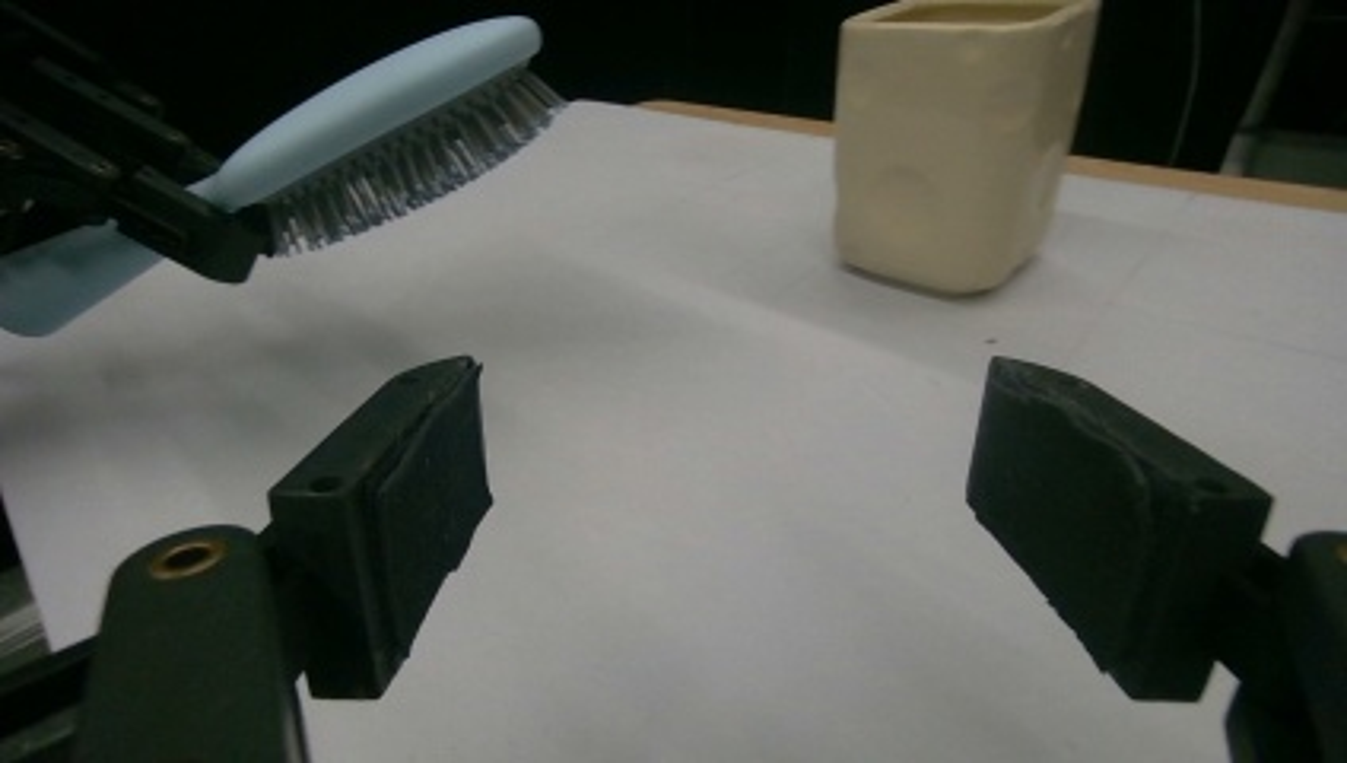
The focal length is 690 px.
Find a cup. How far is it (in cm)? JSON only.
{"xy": [961, 71], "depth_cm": 24.6}
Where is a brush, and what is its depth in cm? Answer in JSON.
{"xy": [433, 116], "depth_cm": 22.1}
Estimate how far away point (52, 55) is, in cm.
23.8
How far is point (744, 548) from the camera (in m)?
0.196
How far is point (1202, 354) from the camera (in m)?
0.253
